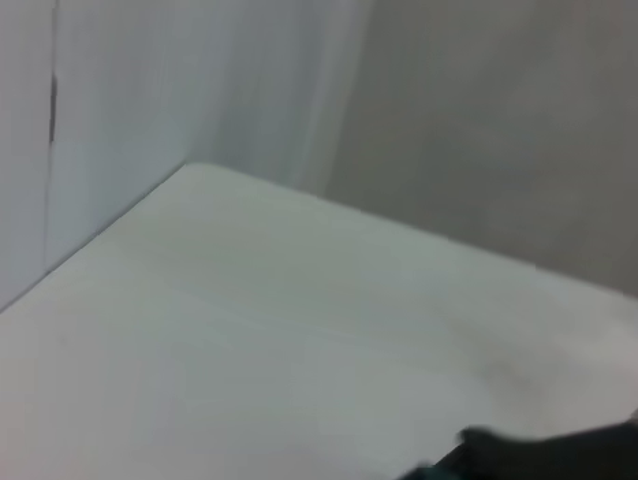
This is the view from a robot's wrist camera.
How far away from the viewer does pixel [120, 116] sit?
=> 60.0 centimetres
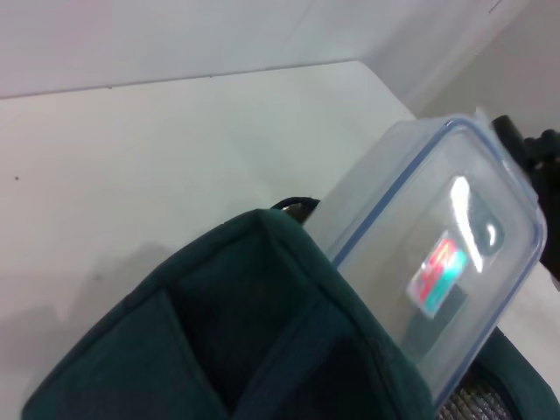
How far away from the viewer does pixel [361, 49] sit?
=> 79.2 centimetres
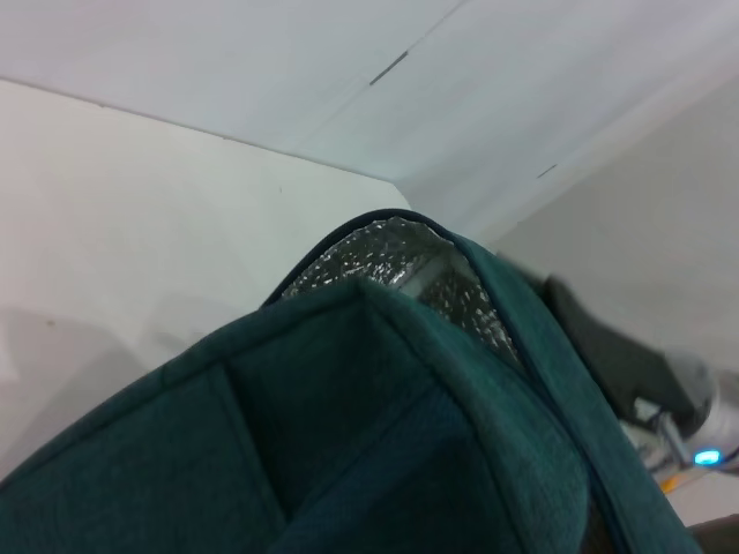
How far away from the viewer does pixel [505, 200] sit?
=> 128.5 centimetres
